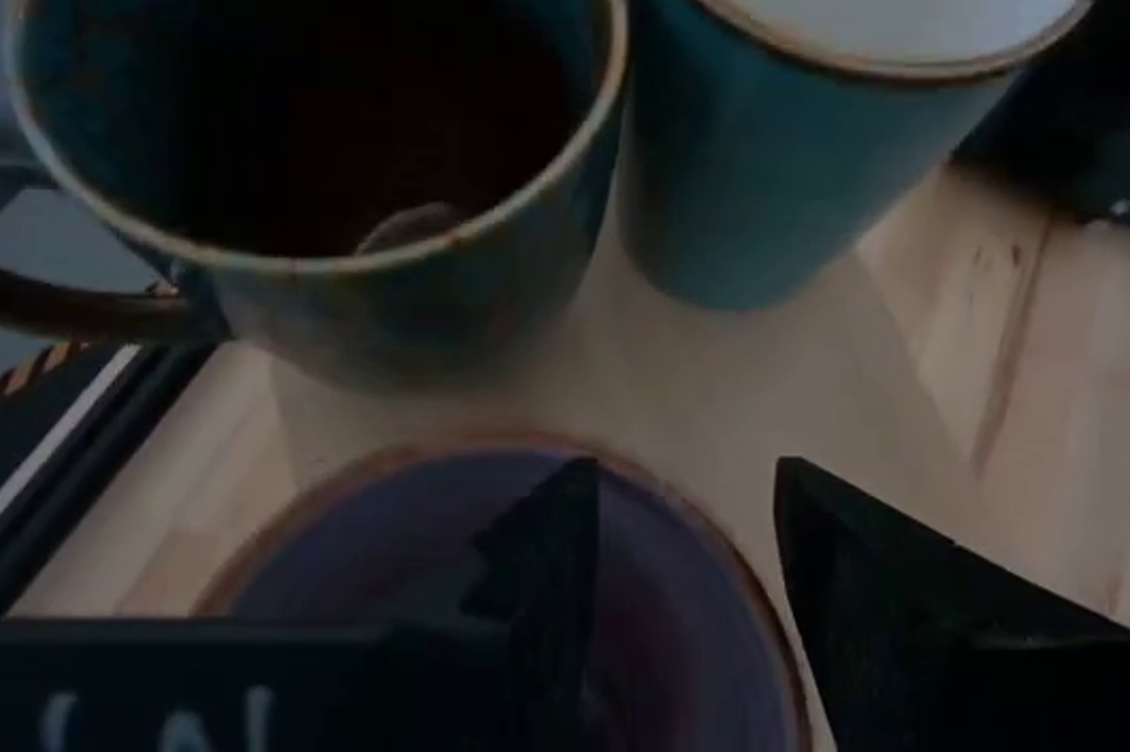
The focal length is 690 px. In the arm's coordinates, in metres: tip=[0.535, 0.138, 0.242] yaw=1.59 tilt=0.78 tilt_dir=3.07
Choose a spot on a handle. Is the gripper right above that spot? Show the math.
Handle: at (3, 297)
Going straight down, the gripper lands at: (611, 625)
Error right in the picture ~ -0.142 m
Error up in the picture ~ 0.048 m
Picture right, in the arm's axes = (cos(yaw), sin(yaw)) = (cos(1.59), sin(1.59)) = (-0.019, 1.000)
Picture up, in the arm's axes = (-sin(yaw), cos(yaw)) = (-1.000, -0.019)
Move = error right * picture right + error up * picture up = -0.142 * (-0.019, 1.000) + 0.048 * (-1.000, -0.019) = (-0.045, -0.143) m
New position = tip + move = (0.535, 0.138) + (-0.045, -0.143) = (0.490, -0.005) m
Distance to move = sqrt((-0.045)**2 + (-0.143)**2) = 0.150 m
Lined up (within 0.02 m)? 0.150 >= 0.02, so no
